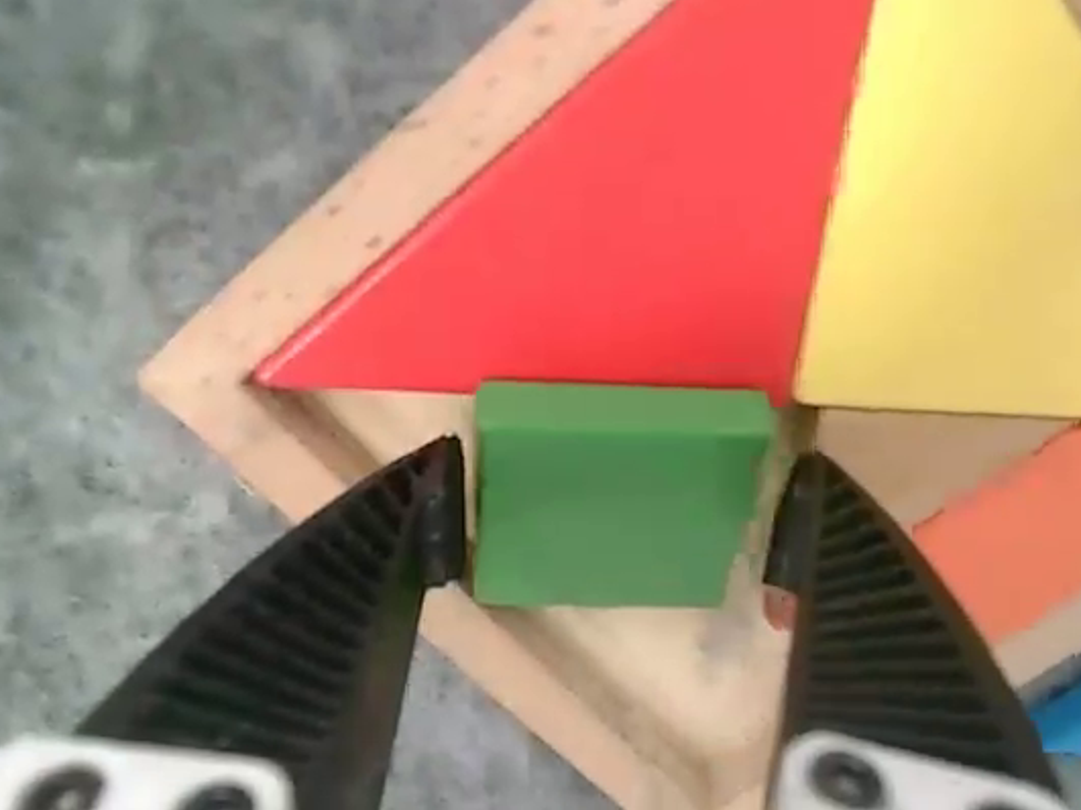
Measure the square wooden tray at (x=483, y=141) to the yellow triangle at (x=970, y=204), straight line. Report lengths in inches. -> Approx. 2.3 inches
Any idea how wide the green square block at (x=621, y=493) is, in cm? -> Approx. 3.6 centimeters
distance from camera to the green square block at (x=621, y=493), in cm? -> Approx. 11.8 centimeters
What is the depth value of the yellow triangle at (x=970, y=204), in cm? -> Approx. 10.9 centimeters
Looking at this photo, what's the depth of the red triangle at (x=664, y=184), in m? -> Approx. 0.108 meters
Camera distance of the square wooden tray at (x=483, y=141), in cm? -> Approx. 10.8 centimeters
